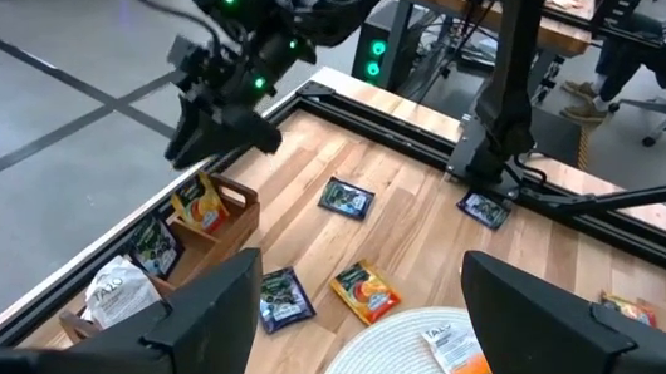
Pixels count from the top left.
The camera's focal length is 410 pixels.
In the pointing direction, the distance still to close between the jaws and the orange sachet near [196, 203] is 38.5 centimeters.
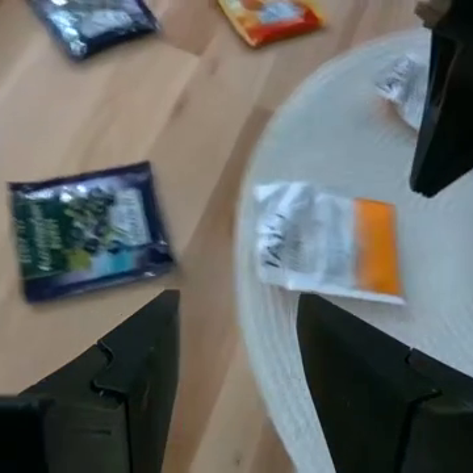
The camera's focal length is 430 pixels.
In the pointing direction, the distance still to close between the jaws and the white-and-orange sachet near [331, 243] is 12.2 centimeters.
